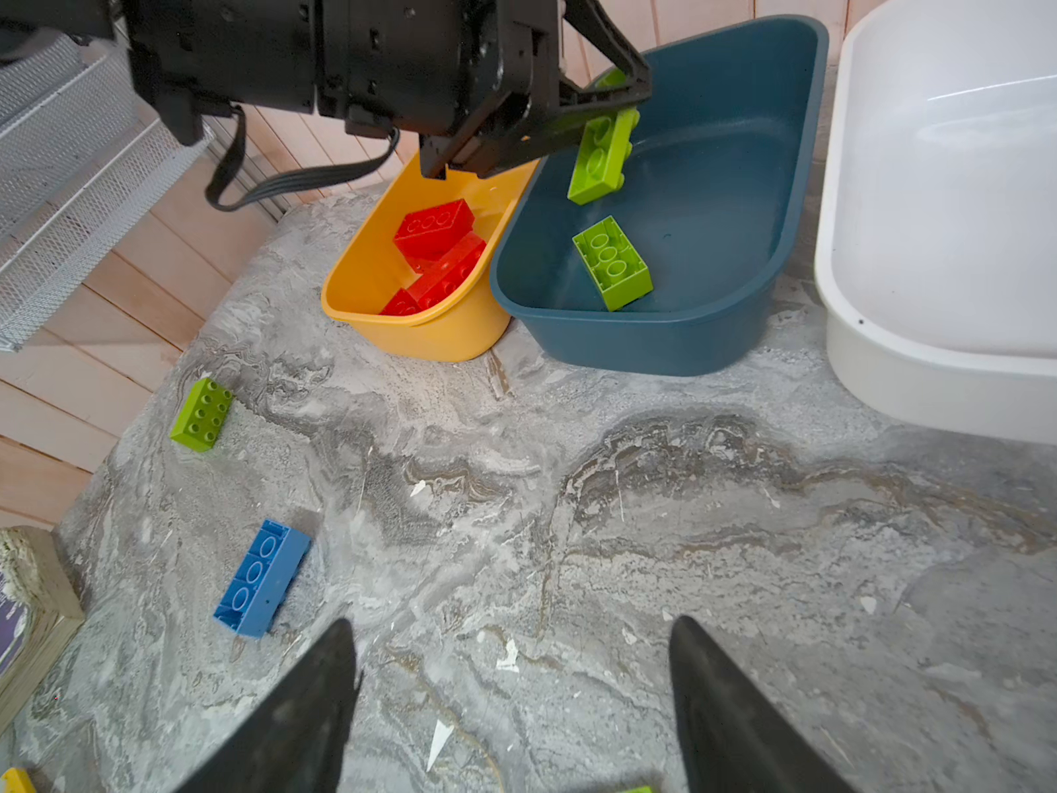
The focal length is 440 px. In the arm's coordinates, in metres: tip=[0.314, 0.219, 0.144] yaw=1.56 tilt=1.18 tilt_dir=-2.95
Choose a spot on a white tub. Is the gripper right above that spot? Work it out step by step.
White tub: pixel (997, 252)
Going straight down, the gripper lands at: (652, 706)
Error right in the picture ≈ 0.205 m
Error up in the picture ≈ 0.172 m
Picture right, in the arm's axes = (cos(yaw), sin(yaw)) = (cos(1.56), sin(1.56)) = (0.011, 1.000)
Picture up, in the arm's axes = (-sin(yaw), cos(yaw)) = (-1.000, 0.011)
Move = error right × picture right + error up × picture up = 0.205 × (0.011, 1.000) + 0.172 × (-1.000, 0.011) = (-0.170, 0.207) m
New position = tip + move = (0.314, 0.219) + (-0.170, 0.207) = (0.144, 0.426) m
Length of the move = √((-0.170)² + 0.207²) = 0.268 m
Lined up (within 0.02 m)? 0.268 ≥ 0.02, so no
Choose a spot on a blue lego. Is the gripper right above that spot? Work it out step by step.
Blue lego: pixel (261, 582)
Going straight down, the gripper lands at: (652, 706)
Error right in the picture ≈ -0.239 m
Error up in the picture ≈ 0.068 m
Picture right, in the arm's axes = (cos(yaw), sin(yaw)) = (cos(1.56), sin(1.56)) = (0.011, 1.000)
Picture up, in the arm's axes = (-sin(yaw), cos(yaw)) = (-1.000, 0.011)
Move = error right × picture right + error up × picture up = -0.239 × (0.011, 1.000) + 0.068 × (-1.000, 0.011) = (-0.071, -0.238) m
New position = tip + move = (0.314, 0.219) + (-0.071, -0.238) = (0.243, -0.019) m
Length of the move = √((-0.071)² + (-0.238)²) = 0.248 m
Lined up (within 0.02 m)? 0.248 ≥ 0.02, so no
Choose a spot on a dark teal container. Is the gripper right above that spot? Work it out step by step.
Dark teal container: pixel (706, 207)
Going straight down, the gripper lands at: (652, 706)
Error right in the picture ≈ 0.093 m
Error up in the picture ≈ 0.279 m
Picture right, in the arm's axes = (cos(yaw), sin(yaw)) = (cos(1.56), sin(1.56)) = (0.011, 1.000)
Picture up, in the arm's axes = (-sin(yaw), cos(yaw)) = (-1.000, 0.011)
Move = error right × picture right + error up × picture up = 0.093 × (0.011, 1.000) + 0.279 × (-1.000, 0.011) = (-0.278, 0.096) m
New position = tip + move = (0.314, 0.219) + (-0.278, 0.096) = (0.036, 0.315) m
Length of the move = √((-0.278)² + 0.096²) = 0.294 m
Lined up (within 0.02 m)? 0.294 ≥ 0.02, so no
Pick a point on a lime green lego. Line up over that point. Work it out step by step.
Lime green lego: pixel (614, 262)
Going straight down, the gripper lands at: (652, 706)
Error right in the picture ≈ 0.024 m (measured in the arm's xy plane; from this camera angle, the point appears left of the landing spot)
Error up in the picture ≈ 0.230 m
Picture right, in the arm's axes = (cos(yaw), sin(yaw)) = (cos(1.56), sin(1.56)) = (0.011, 1.000)
Picture up, in the arm's axes = (-sin(yaw), cos(yaw)) = (-1.000, 0.011)
Move = error right × picture right + error up × picture up = 0.024 × (0.011, 1.000) + 0.230 × (-1.000, 0.011) = (-0.230, 0.027) m
New position = tip + move = (0.314, 0.219) + (-0.230, 0.027) = (0.084, 0.246) m
Length of the move = √((-0.230)² + 0.027²) = 0.232 m
Lined up before the move (within 0.02 m)? 0.232 ≥ 0.02, so no
